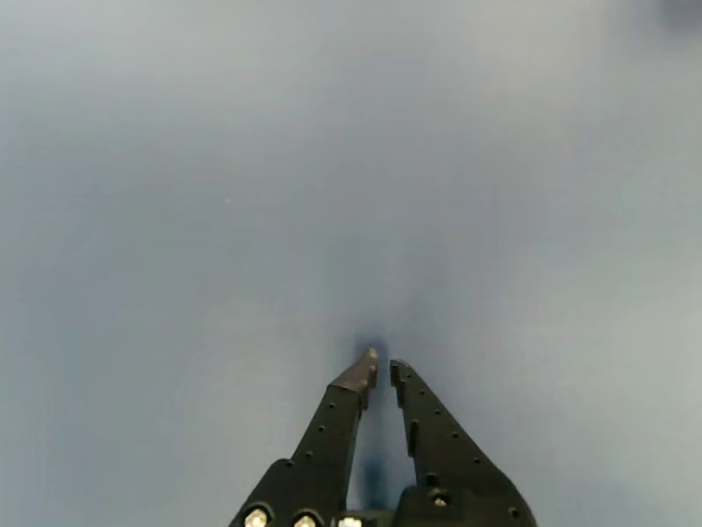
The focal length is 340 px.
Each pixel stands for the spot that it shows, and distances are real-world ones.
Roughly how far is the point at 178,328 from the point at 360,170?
108 millimetres

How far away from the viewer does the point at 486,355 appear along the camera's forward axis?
0.483ft

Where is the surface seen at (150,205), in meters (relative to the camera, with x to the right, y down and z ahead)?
(-0.090, -0.025, 0.162)

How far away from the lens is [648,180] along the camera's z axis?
150mm

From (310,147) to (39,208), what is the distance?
0.416 ft

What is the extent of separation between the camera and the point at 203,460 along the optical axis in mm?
151

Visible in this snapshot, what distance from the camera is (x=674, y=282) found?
0.144 m

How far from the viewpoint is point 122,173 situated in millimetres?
164

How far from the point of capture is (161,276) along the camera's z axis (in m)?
0.159

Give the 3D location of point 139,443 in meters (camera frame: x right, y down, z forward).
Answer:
(-0.095, 0.081, 0.154)

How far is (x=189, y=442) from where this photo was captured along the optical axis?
0.152m

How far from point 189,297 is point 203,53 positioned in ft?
0.364

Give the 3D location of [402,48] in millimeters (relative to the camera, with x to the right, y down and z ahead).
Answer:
(24, -97, 163)

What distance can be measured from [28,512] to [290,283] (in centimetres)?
16.0

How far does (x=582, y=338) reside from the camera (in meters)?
0.145

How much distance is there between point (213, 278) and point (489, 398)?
0.134m

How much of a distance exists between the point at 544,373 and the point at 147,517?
7.41 inches

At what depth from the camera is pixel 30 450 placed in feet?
0.513
